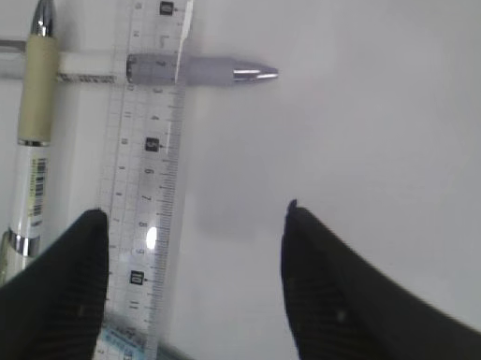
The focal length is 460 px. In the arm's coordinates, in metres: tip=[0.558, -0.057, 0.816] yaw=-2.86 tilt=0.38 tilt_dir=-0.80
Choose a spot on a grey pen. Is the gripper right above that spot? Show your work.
Grey pen: at (88, 67)
Spot straight below the gripper: (219, 199)
Gap right in the image ~ -0.049 m
Gap up in the image ~ 0.050 m
Image right, in the arm's axes = (cos(yaw), sin(yaw)) = (cos(-2.86), sin(-2.86)) = (-0.961, -0.278)
Image up, in the arm's axes = (-sin(yaw), cos(yaw)) = (0.278, -0.961)
Move = gap right * image right + gap up * image up = -0.049 * (-0.961, -0.278) + 0.050 * (0.278, -0.961) = (0.061, -0.034) m
Goal = tip + move = (0.558, -0.057) + (0.061, -0.034) = (0.619, -0.091) m
Length of the move = sqrt(0.061**2 + (-0.034)**2) = 0.070 m
Lined up (within 0.02 m)? 0.070 >= 0.02, so no
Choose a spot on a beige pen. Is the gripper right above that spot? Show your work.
Beige pen: at (34, 127)
Spot straight below the gripper: (219, 199)
Gap right in the image ~ -0.064 m
Gap up in the image ~ 0.028 m
Image right, in the arm's axes = (cos(yaw), sin(yaw)) = (cos(-2.86), sin(-2.86)) = (-0.961, -0.278)
Image up, in the arm's axes = (-sin(yaw), cos(yaw)) = (0.278, -0.961)
Move = gap right * image right + gap up * image up = -0.064 * (-0.961, -0.278) + 0.028 * (0.278, -0.961) = (0.069, -0.009) m
Goal = tip + move = (0.558, -0.057) + (0.069, -0.009) = (0.627, -0.066) m
Length of the move = sqrt(0.069**2 + (-0.009)**2) = 0.070 m
Lined up (within 0.02 m)? 0.070 >= 0.02, so no
